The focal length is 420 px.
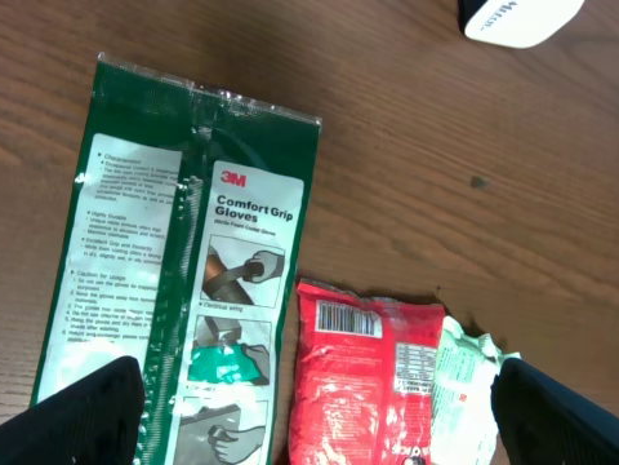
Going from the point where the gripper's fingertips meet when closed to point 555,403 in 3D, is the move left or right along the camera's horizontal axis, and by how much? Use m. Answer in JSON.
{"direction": "right", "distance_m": 0.042}

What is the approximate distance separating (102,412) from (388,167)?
27.4 cm

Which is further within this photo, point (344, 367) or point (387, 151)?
point (387, 151)

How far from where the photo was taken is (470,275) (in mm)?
339

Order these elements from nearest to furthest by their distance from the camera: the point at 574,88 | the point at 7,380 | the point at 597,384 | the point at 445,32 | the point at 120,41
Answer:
the point at 7,380
the point at 120,41
the point at 445,32
the point at 597,384
the point at 574,88

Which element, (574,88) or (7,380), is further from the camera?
(574,88)

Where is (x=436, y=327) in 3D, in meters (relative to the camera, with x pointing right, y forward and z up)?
(0.089, 0.292, -0.067)

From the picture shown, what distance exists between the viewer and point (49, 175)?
9.41 inches

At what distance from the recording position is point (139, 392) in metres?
0.097

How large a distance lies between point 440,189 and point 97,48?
260 mm

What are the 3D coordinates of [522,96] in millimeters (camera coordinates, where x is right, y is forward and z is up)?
(196, 380, 125)

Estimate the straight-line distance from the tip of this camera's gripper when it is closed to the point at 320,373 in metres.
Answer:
0.170

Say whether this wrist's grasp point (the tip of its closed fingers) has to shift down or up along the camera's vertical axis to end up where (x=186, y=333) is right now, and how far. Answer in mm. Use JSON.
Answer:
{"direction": "down", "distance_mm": 25}

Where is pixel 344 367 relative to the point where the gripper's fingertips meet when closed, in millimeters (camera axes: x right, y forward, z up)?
(22, 162, -49)

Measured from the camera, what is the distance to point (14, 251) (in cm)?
22.9

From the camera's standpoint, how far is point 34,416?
0.067m

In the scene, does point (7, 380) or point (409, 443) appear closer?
point (7, 380)

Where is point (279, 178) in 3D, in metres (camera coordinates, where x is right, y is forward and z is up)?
(-0.020, 0.275, 0.035)

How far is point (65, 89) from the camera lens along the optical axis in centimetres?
24.6

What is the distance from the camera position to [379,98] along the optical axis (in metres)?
0.323

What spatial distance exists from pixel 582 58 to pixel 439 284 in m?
0.292

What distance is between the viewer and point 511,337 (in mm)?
348

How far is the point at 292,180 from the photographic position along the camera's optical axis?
10.97 inches

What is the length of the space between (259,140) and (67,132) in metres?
0.112

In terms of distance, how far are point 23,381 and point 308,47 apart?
0.277 metres

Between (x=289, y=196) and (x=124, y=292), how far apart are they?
0.376ft

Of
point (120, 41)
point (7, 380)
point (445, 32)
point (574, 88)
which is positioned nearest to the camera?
point (7, 380)
